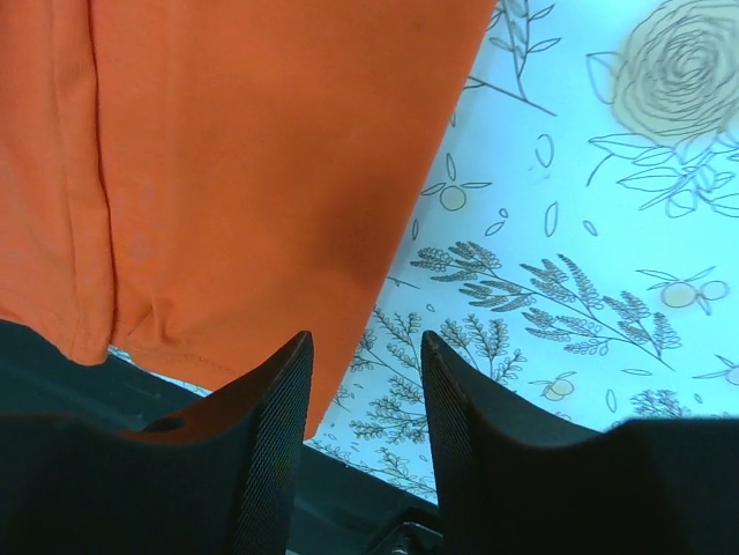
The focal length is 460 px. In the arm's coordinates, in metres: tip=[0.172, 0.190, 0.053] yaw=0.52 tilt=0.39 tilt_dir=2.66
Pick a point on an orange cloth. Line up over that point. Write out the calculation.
Orange cloth: at (216, 161)
Where the gripper would land: (387, 281)
Offset right in the picture ≈ -0.066 m
Offset up in the picture ≈ 0.044 m
Picture right, in the arm's axes = (cos(yaw), sin(yaw)) = (cos(0.52), sin(0.52)) = (0.868, 0.497)
Picture up, in the arm's axes = (-sin(yaw), cos(yaw)) = (-0.497, 0.868)
Move = offset right × picture right + offset up × picture up = -0.066 × (0.868, 0.497) + 0.044 × (-0.497, 0.868) = (-0.079, 0.005) m
New position = tip + move = (0.172, 0.190) + (-0.079, 0.005) = (0.093, 0.195) m
Distance to move = √((-0.079)² + 0.005²) = 0.079 m
Lined up already (within 0.02 m)? 0.079 ≥ 0.02, so no
